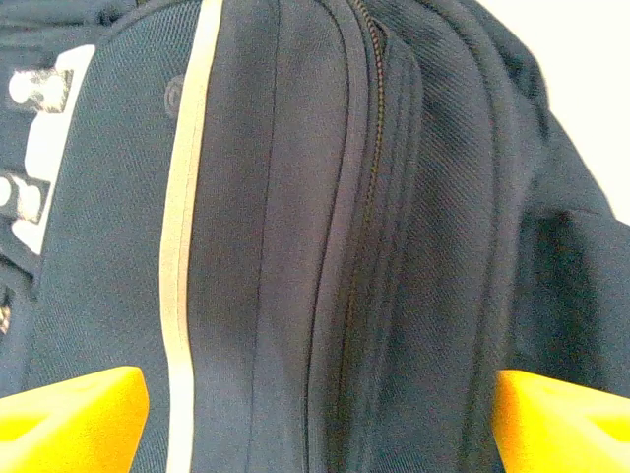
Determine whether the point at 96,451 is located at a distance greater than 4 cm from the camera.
yep
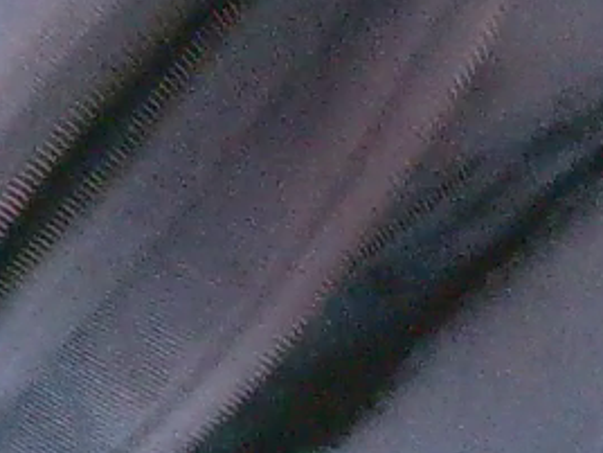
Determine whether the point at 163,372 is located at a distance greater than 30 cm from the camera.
nope
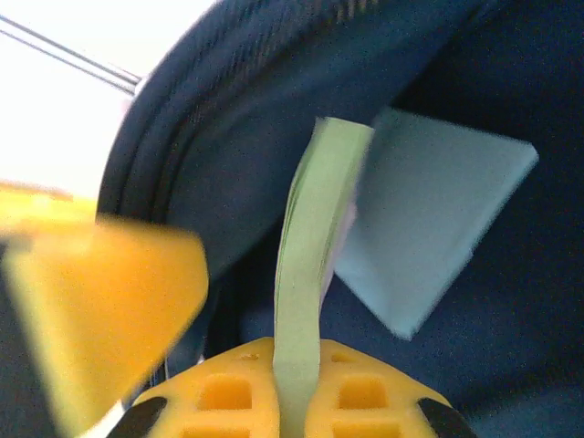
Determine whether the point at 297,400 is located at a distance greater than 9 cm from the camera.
nope
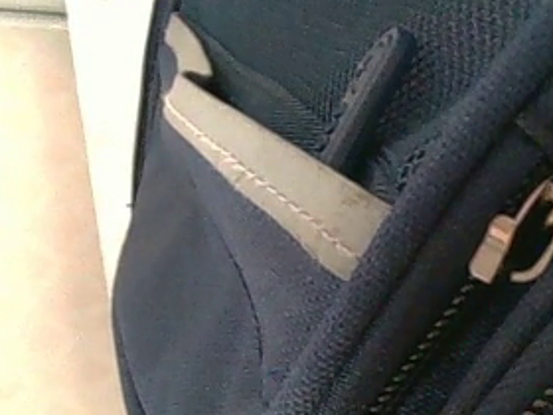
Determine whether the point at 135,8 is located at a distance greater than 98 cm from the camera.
nope
